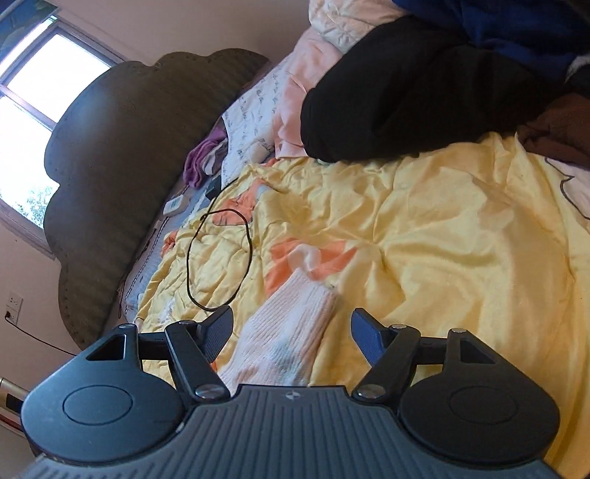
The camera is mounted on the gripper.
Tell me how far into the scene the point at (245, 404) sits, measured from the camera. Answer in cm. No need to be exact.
5 centimetres
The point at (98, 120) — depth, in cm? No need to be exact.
103 centimetres
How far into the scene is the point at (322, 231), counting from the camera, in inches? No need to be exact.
11 inches
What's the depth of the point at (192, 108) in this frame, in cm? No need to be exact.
133 centimetres
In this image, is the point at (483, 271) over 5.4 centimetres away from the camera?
yes
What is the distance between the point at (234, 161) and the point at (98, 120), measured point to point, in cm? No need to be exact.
107 centimetres
